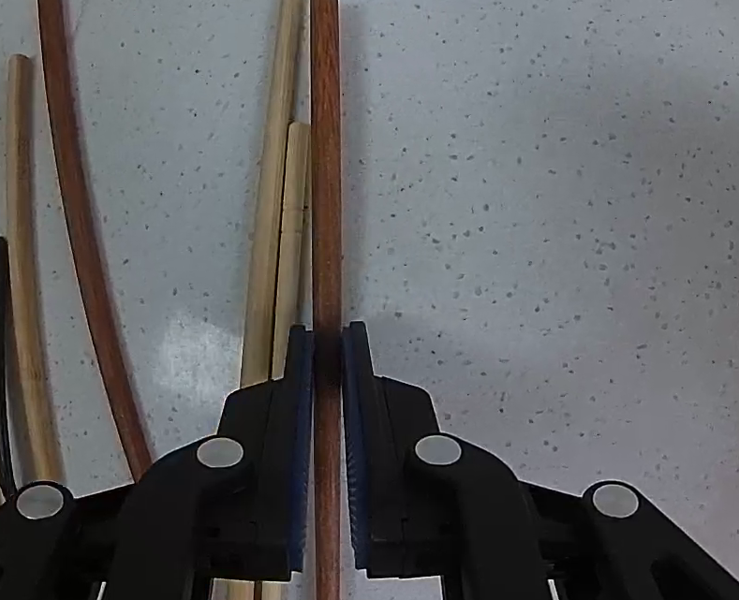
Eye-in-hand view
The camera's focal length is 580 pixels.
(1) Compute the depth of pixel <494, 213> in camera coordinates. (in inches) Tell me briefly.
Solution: Roughly 5.4 inches from the viewpoint.
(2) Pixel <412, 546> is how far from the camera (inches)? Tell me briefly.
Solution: Roughly 2.9 inches.
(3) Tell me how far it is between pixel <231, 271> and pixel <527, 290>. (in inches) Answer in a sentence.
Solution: It's about 2.9 inches.
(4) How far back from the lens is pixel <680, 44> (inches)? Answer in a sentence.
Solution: Pixel <680, 44> sits about 5.1 inches away.
